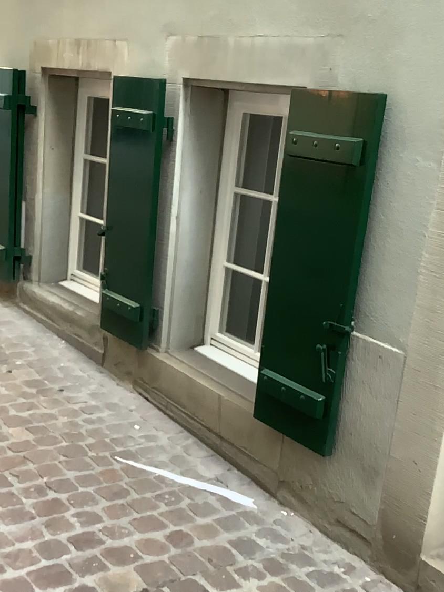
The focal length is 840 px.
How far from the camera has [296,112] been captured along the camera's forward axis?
2439mm

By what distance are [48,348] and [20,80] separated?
1390mm

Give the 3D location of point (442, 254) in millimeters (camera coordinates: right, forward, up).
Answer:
(553, 2135, 103)

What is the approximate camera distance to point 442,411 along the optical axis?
84.7 inches

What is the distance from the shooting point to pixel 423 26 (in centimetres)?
217

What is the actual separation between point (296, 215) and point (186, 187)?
2.81 ft

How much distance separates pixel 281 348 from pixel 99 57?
1.70 m

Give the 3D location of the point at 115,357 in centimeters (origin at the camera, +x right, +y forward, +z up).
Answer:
(-46, 363, -26)

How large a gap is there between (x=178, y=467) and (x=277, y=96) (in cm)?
132

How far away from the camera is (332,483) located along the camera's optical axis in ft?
8.18

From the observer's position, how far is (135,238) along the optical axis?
344cm

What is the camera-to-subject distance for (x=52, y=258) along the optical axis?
14.0 ft

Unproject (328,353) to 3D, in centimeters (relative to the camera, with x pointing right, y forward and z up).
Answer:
(31, 244, -17)

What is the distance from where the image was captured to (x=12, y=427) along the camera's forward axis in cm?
297

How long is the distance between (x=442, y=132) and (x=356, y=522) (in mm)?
1126

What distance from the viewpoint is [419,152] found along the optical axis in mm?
2195

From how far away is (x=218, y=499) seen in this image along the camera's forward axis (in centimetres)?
266
